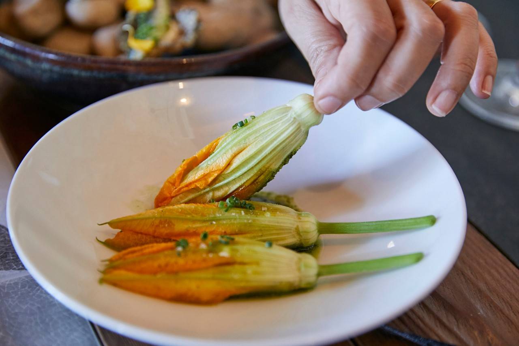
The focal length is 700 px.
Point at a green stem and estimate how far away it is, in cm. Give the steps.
Position in the image: (375, 225)
Edges: (318, 229), (435, 221)
Size in pixels = sqrt((435 - 318)**2 + (229 - 221)**2) = 117 px
True size ~ 5.9 cm
Depth = focal length * true size / size in pixels = 700 * 5.9 / 117 = 35.3 cm
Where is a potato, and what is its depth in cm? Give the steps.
Position in the image: (70, 41)
Edges: (43, 41), (91, 42)
Size in pixels = sqrt((91 - 43)**2 + (42 - 41)**2) = 48 px
True size ~ 3.5 cm
Depth = focal length * true size / size in pixels = 700 * 3.5 / 48 = 51.0 cm
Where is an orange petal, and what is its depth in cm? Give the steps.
Position in the image: (174, 287)
Edges: (102, 279), (248, 291)
Size in pixels = sqrt((248 - 102)**2 + (291 - 279)**2) = 146 px
True size ~ 6.5 cm
Depth = focal length * true size / size in pixels = 700 * 6.5 / 146 = 31.2 cm
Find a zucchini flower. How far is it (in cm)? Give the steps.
Position in the image: (242, 223)
Edges: (107, 223), (434, 223)
Size in pixels = 434 - 107 = 327 px
True size ~ 16.2 cm
Depth = focal length * true size / size in pixels = 700 * 16.2 / 327 = 34.7 cm
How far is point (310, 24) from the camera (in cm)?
41.9
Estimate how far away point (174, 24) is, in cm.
51.6
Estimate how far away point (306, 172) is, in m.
0.425
